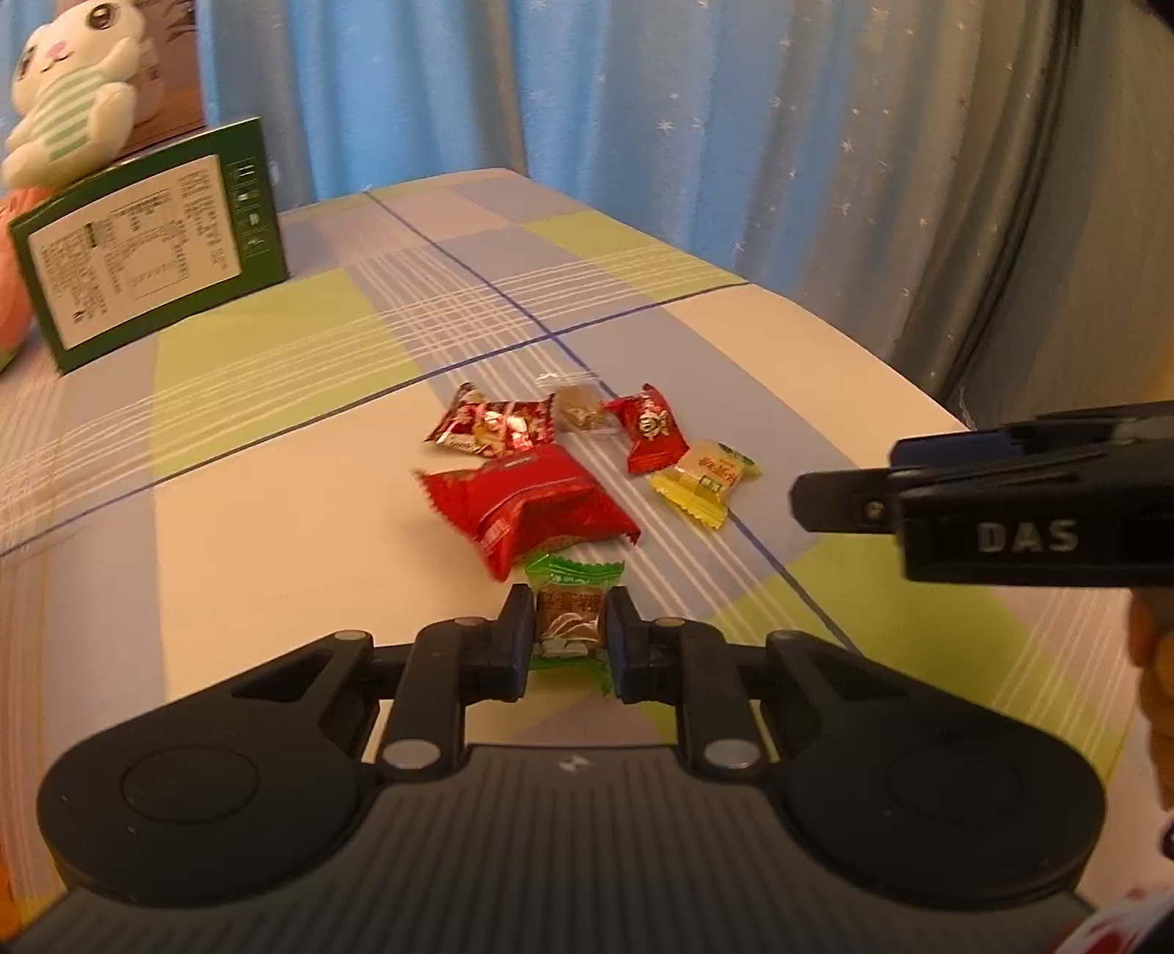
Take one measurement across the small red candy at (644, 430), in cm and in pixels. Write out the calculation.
Real size ~ 3.4 cm
Opposite edges: (628, 395), (663, 469)
Size in pixels = sqrt((663 - 628)**2 + (469 - 395)**2) = 82 px
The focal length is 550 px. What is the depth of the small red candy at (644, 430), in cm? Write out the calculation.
Depth = focal length * real size / size in pixels = 550 * 3.4 / 82 = 22.8 cm
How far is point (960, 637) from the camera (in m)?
0.163
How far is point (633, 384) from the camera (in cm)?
26.4
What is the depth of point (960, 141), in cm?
62.7
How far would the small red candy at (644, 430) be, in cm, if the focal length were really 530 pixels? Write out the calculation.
Depth = focal length * real size / size in pixels = 530 * 3.4 / 82 = 22.0 cm
